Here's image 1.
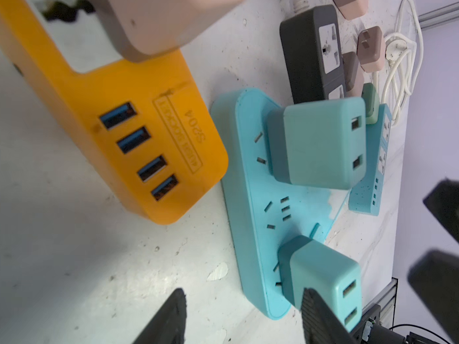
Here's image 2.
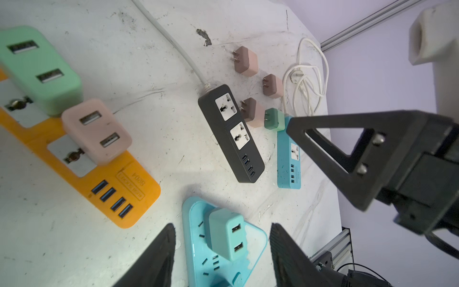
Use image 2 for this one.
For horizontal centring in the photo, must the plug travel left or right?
right
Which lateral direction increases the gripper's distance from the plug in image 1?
left
